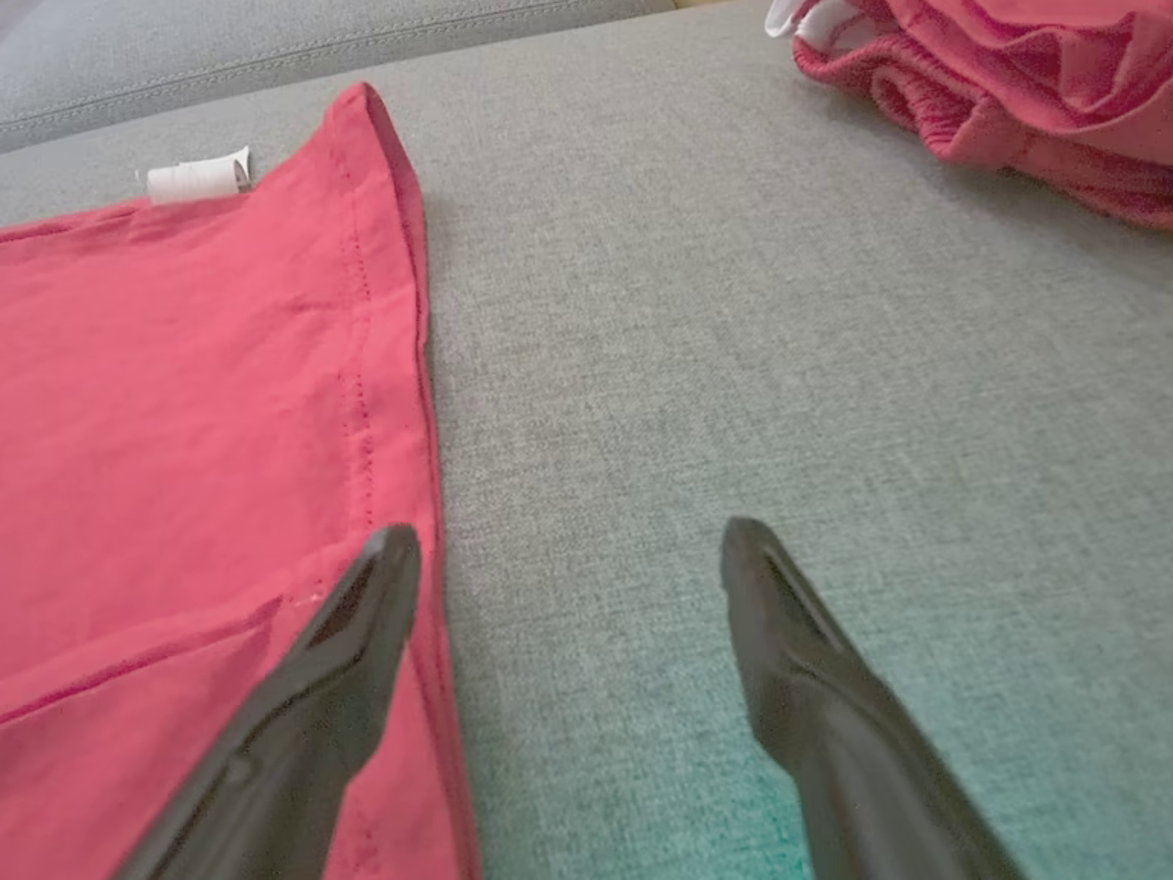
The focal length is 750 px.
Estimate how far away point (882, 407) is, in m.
0.153
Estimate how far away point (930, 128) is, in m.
0.199
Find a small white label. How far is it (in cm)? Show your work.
Position in the image: (197, 177)
Edges: (146, 192), (245, 170)
Apparent size = sqrt((245 - 146)**2 + (192 - 170)**2) = 101 px
Physical size ~ 3.0 cm
Distance = focal length * physical size / apparent size = 750 * 3.0 / 101 = 22.3 cm
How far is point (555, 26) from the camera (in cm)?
50.6
